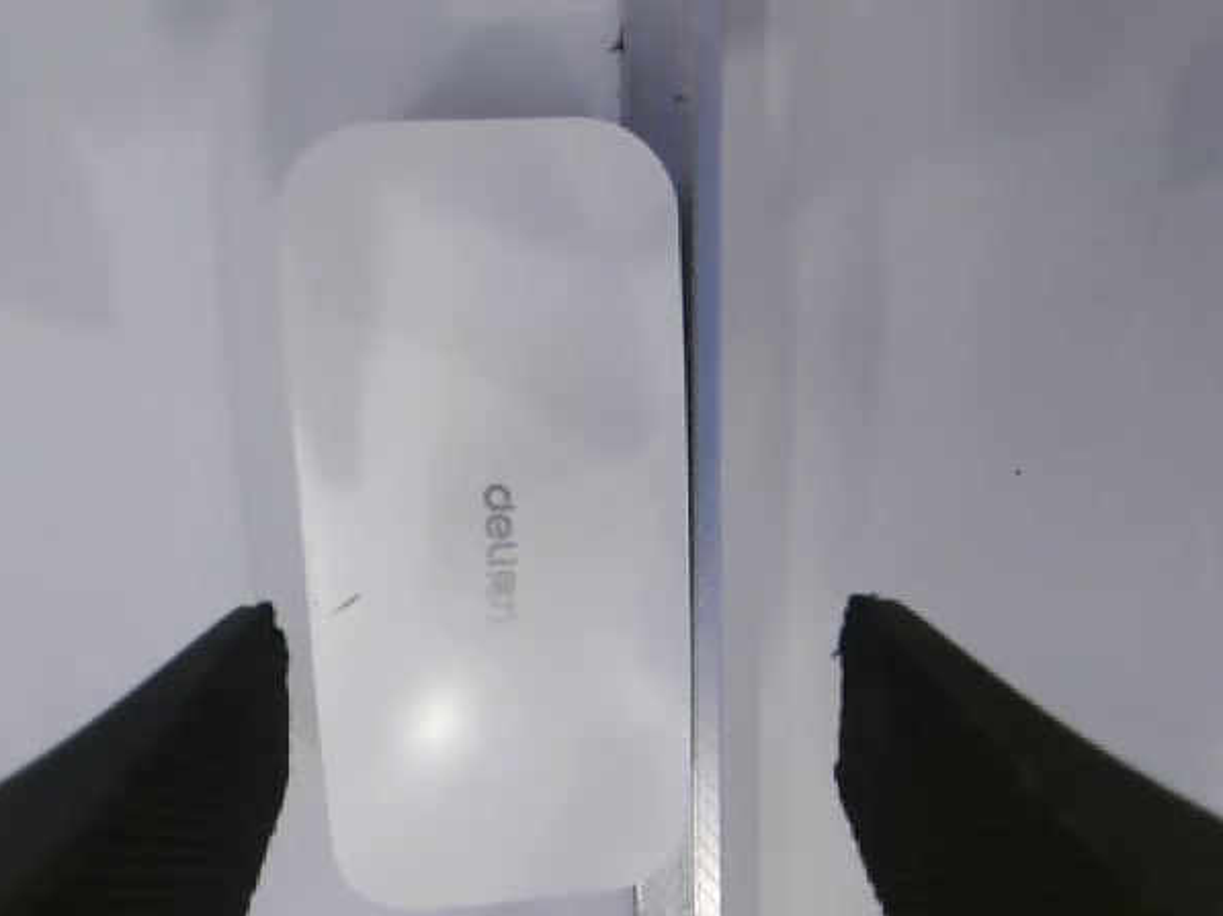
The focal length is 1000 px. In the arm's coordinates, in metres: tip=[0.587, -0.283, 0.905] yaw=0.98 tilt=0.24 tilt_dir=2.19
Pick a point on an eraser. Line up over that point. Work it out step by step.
Eraser: pixel (486, 513)
Where the gripper would land: (536, 568)
Gap right in the image: about -0.008 m
Gap up in the image: about 0.009 m
Image right, in the arm's axes = (cos(yaw), sin(yaw)) = (cos(0.98), sin(0.98)) = (0.557, 0.830)
Image up, in the arm's axes = (-sin(yaw), cos(yaw)) = (-0.830, 0.557)
Move = gap right * image right + gap up * image up = -0.008 * (0.557, 0.830) + 0.009 * (-0.830, 0.557) = (-0.012, -0.002) m
Goal = tip + move = (0.587, -0.283) + (-0.012, -0.002) = (0.575, -0.285) m
Distance to move = sqrt((-0.012)^2 + (-0.002)^2) = 0.012 m
Lined up to begin with (within 0.02 m)? 0.012 < 0.02, so yes
